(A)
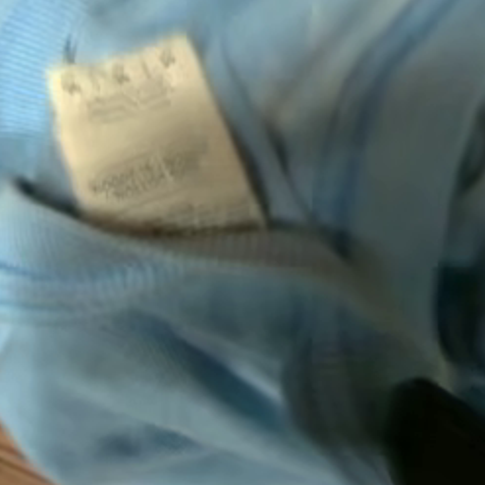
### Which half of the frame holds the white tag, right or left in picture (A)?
Left

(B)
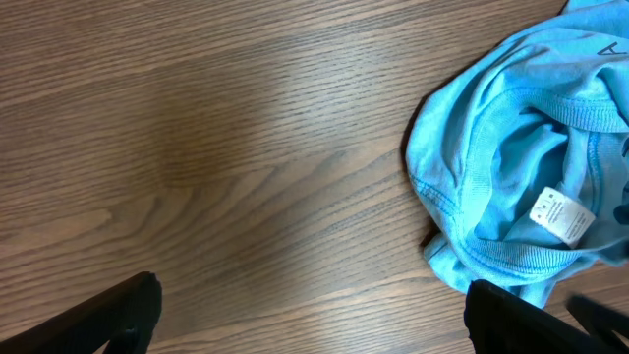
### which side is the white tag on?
Right

